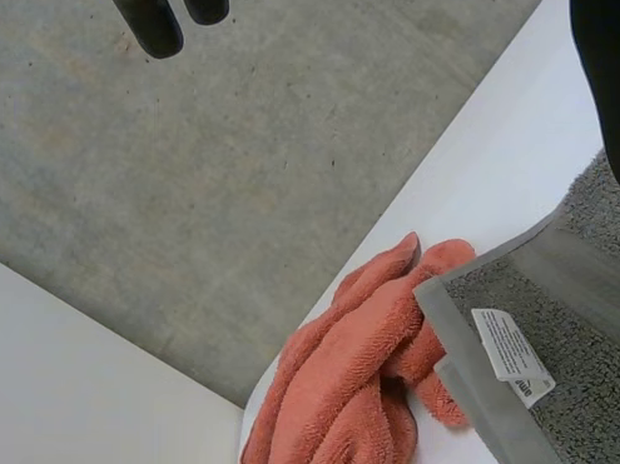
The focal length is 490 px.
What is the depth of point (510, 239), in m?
0.361
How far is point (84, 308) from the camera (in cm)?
65.7
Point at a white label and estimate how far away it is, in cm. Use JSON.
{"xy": [511, 355], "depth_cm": 24.3}
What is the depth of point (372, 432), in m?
0.273
